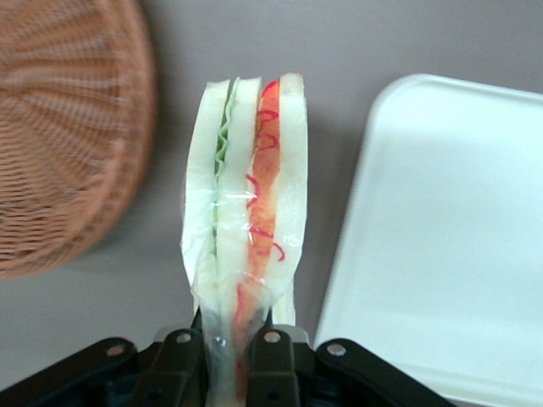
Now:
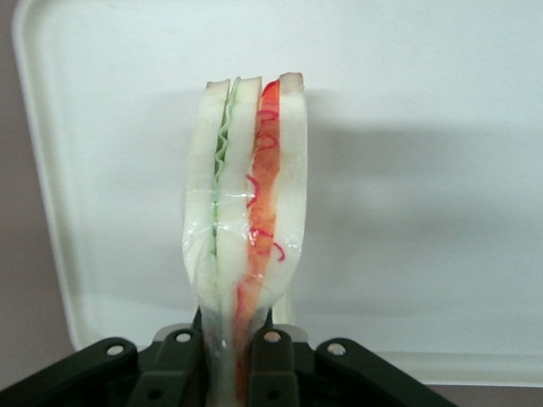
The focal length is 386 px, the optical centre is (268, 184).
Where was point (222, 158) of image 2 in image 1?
moved
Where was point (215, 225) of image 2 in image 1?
moved
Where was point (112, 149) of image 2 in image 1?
[407, 203]
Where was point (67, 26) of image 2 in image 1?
[412, 106]
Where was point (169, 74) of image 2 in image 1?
[479, 158]
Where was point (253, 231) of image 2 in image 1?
moved
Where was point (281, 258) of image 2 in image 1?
moved
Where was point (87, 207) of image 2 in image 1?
[367, 244]
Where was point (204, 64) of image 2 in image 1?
[510, 156]
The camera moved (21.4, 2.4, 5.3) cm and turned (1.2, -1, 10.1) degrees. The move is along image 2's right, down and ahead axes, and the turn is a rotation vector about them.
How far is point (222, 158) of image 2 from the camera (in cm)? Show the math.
In image 1: it moved, so can't triangulate
Depth by eye ~ 15.5 cm
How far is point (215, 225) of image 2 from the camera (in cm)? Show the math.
In image 1: it moved, so can't triangulate
Depth by eye ~ 14.1 cm
